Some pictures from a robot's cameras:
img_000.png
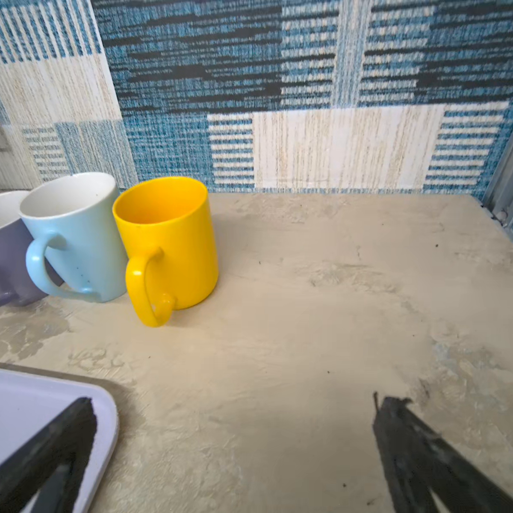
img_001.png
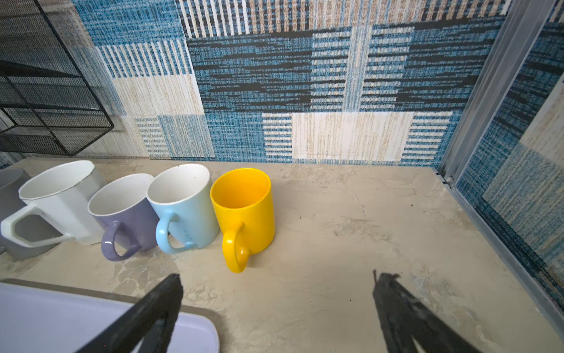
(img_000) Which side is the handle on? Left
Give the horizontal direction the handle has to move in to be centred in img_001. Right
